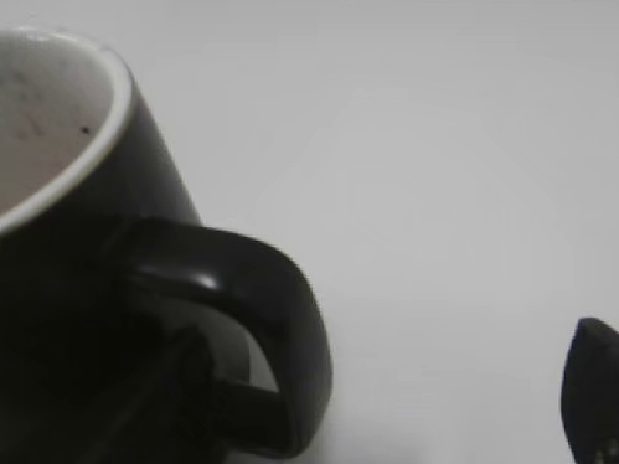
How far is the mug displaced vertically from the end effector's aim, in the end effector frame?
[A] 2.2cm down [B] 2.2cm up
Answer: [B]
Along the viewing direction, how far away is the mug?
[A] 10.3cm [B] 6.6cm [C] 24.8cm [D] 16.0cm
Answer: [A]
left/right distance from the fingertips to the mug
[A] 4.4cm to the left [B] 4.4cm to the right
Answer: [A]
